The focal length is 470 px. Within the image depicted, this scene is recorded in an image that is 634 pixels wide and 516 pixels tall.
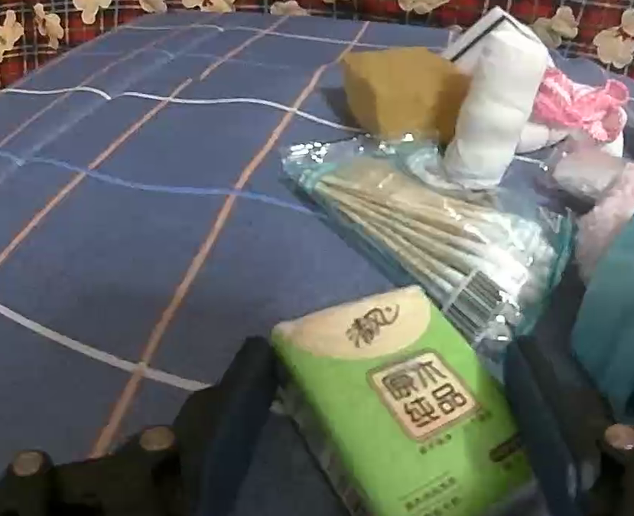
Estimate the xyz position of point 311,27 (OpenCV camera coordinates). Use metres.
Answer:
(-0.012, -0.237, 0.443)

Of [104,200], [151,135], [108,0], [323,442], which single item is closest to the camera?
[323,442]

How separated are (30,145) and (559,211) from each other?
1.000 ft

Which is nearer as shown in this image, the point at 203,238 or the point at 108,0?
the point at 203,238

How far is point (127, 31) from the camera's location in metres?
0.44

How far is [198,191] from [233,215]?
0.083 ft

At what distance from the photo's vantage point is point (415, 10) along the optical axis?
0.45 metres

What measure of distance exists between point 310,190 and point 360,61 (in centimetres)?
10.2

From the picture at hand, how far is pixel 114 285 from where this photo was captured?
166mm

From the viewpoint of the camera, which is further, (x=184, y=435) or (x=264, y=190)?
(x=264, y=190)

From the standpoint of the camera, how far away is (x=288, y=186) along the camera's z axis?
0.21 metres

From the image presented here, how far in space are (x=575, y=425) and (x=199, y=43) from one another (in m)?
0.42

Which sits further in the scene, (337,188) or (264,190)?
(264,190)

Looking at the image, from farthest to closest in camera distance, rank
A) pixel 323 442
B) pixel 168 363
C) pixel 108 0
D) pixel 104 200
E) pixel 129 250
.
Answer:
pixel 108 0, pixel 104 200, pixel 129 250, pixel 168 363, pixel 323 442

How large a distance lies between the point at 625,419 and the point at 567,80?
0.20 metres

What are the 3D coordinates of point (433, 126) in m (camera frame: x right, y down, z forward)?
(0.061, -0.070, 0.238)

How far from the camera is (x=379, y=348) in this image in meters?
0.12

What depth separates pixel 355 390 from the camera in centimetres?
11.0

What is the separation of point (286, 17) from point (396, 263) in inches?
16.16

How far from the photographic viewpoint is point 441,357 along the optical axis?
0.12 metres

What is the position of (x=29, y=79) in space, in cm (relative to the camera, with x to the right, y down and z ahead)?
(-25.9, -14.7, 33.3)

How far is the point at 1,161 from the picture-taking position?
231 millimetres

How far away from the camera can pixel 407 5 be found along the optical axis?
44.4cm
